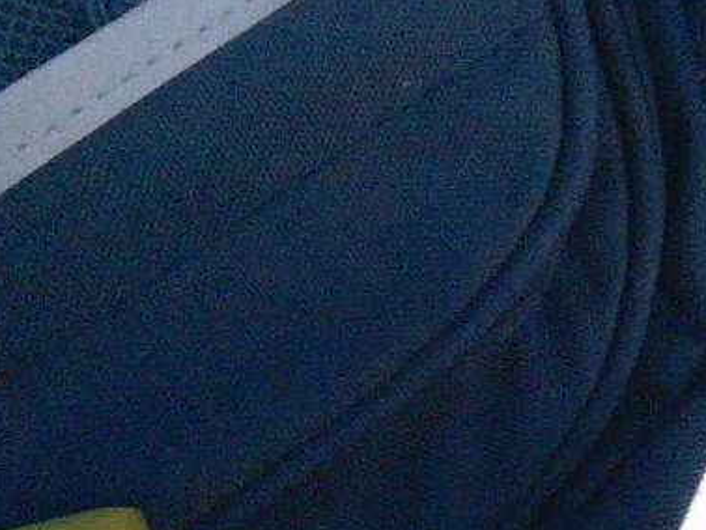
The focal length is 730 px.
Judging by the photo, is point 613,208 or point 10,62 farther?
point 613,208

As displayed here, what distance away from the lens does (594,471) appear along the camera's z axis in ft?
0.42

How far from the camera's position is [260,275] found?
108mm

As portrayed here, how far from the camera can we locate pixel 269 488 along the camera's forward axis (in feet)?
0.34

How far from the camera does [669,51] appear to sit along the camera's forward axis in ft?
0.44

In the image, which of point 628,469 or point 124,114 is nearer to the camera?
point 124,114

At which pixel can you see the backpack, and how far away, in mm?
[309, 262], 110 mm

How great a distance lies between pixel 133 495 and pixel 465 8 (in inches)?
3.42

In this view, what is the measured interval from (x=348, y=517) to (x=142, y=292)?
4.7 cm

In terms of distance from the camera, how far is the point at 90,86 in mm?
103

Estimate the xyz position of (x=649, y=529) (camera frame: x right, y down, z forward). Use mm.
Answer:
(52, 46, 121)

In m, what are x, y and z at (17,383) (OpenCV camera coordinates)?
(-0.044, 0.016, 0.101)

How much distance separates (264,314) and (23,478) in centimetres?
3.7

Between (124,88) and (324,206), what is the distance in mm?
32

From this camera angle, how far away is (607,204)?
0.421 feet

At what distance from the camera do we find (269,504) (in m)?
0.11

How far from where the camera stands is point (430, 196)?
0.11 m
